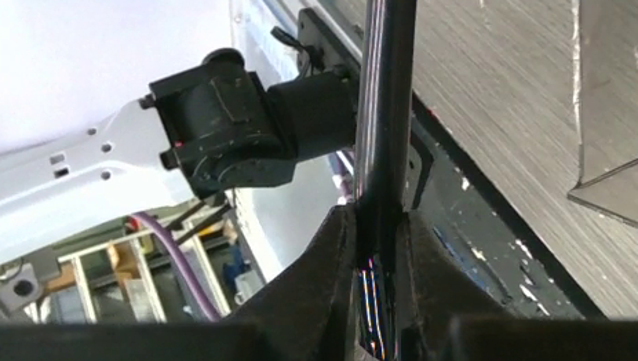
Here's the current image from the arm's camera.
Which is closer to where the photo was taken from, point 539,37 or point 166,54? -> Point 539,37
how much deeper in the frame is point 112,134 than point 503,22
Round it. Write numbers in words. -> Ten centimetres
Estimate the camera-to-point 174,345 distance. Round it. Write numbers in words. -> Three centimetres
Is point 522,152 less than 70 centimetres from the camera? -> Yes
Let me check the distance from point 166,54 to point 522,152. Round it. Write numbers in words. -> Fifty-three centimetres
